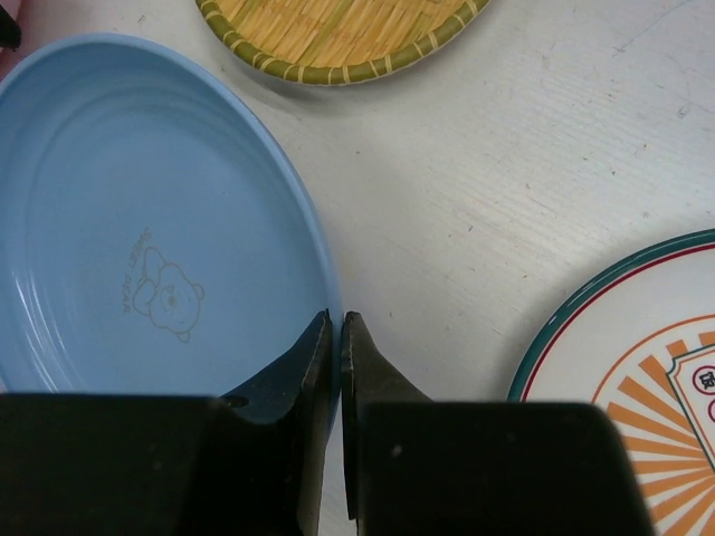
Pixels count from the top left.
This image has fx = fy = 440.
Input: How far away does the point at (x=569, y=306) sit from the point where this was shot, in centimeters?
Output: 18.4 cm
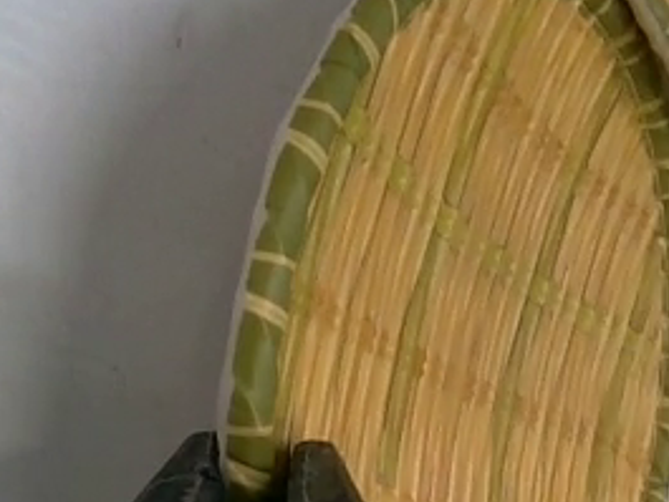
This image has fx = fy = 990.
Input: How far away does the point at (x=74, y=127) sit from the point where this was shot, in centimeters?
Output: 16.3 cm
